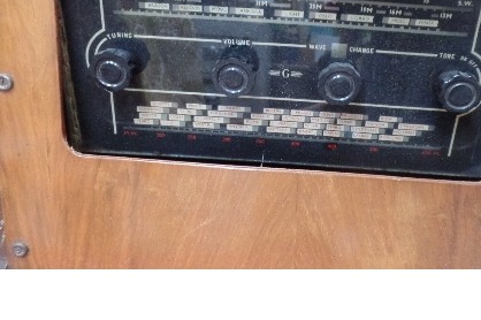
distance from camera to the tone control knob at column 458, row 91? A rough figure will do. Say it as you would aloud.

fifty-two centimetres

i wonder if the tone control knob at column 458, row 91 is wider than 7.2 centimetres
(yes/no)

no

